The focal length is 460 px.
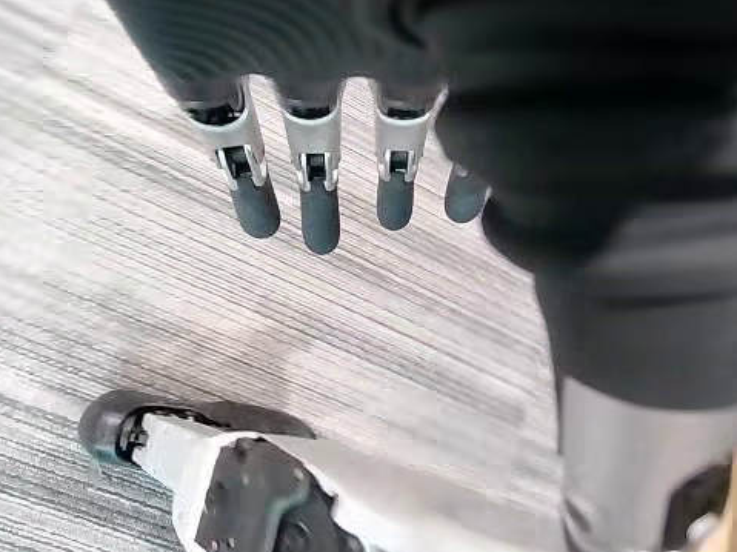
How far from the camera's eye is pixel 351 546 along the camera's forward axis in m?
0.137

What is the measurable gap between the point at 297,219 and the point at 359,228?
2.56 inches

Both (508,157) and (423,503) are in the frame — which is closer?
(508,157)

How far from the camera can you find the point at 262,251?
17.95 inches

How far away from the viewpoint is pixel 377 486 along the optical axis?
152 millimetres

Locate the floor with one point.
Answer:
(2,276)

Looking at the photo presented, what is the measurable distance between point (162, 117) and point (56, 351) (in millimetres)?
238

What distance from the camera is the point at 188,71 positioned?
8.7 centimetres

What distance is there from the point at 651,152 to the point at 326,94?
6.8cm

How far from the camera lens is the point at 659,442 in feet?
0.200

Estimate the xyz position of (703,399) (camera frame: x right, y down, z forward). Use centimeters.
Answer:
(4.0, 1.5, 5.7)

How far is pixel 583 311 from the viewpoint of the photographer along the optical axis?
0.059 metres

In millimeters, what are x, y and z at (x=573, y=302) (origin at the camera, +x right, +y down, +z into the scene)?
(26, 3, 59)

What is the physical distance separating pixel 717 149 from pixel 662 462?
0.041 metres

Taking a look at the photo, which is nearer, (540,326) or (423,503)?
(423,503)

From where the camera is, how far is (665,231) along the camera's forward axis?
50mm

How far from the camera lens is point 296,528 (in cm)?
15.3

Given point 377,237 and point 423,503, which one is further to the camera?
point 377,237
